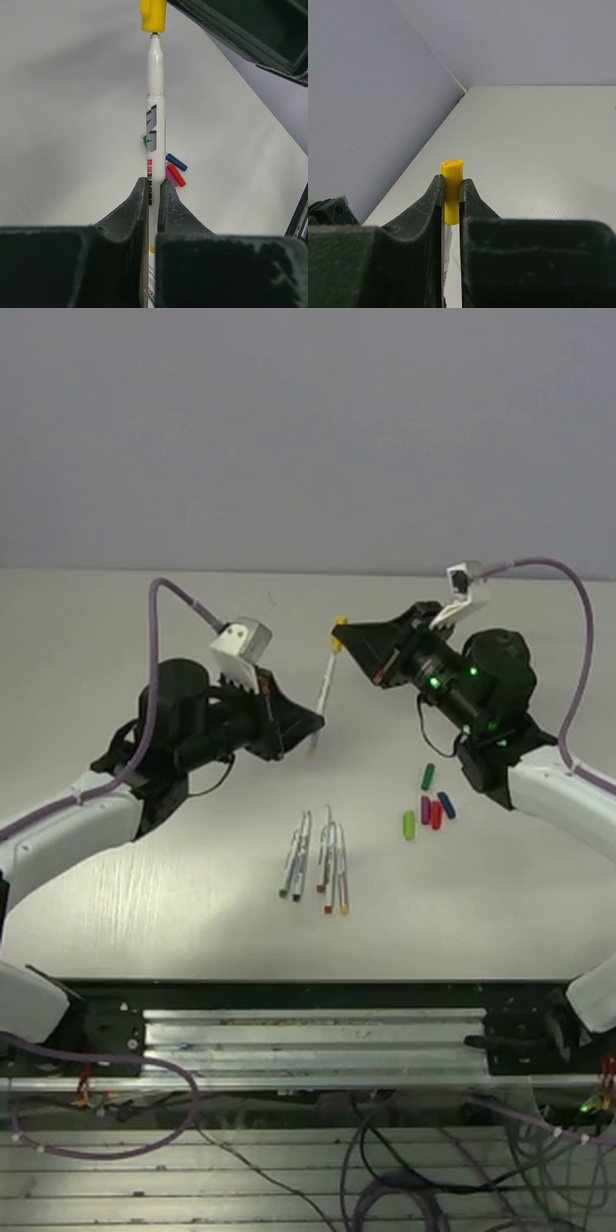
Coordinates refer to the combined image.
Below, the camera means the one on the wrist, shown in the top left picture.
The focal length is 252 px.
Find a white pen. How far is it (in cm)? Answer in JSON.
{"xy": [155, 115], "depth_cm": 12.3}
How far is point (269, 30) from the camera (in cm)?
11.9
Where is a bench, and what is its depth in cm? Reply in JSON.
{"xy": [41, 128], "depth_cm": 33.1}
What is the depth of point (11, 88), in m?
0.33
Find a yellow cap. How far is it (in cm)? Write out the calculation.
Location: (153, 16)
Edges: (141, 17), (165, 17)
Apparent size = 165 - 141 = 24 px
Real size: about 1.1 cm
Depth = focal length * real size / apparent size = 252 * 1.1 / 24 = 11.6 cm
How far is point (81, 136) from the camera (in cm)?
35.6
